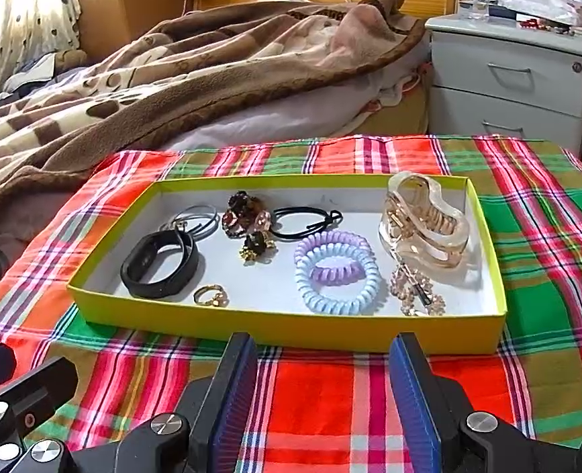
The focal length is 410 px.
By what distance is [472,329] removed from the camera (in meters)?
0.197

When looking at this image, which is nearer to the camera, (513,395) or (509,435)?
(509,435)

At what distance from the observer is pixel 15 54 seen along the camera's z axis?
1887 mm

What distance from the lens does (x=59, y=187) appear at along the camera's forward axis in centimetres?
51.9

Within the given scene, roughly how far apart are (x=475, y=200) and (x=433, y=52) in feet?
2.410

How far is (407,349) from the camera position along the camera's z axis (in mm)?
105

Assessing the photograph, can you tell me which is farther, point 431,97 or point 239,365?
point 431,97

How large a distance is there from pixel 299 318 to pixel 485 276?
121mm

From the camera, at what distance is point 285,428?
0.627 ft

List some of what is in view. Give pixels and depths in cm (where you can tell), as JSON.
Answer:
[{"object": "plaid cloth", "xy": [364, 462], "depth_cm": 17.1}, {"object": "shallow yellow tray", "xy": [290, 328], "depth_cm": 22.0}, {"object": "black band", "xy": [160, 265]}, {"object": "grey nightstand", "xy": [515, 79], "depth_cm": 75.9}, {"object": "brown blanket", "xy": [55, 113], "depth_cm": 85.9}, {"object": "gold ring", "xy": [211, 295]}]

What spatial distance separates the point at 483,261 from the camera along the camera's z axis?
244 millimetres

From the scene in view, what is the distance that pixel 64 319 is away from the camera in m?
0.271

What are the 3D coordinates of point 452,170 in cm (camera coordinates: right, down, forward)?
(15.6, -6.4, 37.5)

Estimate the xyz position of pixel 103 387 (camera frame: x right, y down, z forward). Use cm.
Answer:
(-11.7, 9.1, 22.3)

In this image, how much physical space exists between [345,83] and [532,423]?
0.701 meters

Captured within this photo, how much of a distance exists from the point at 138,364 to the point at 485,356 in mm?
203

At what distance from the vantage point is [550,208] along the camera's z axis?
30.5 centimetres

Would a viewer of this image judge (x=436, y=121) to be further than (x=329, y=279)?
Yes
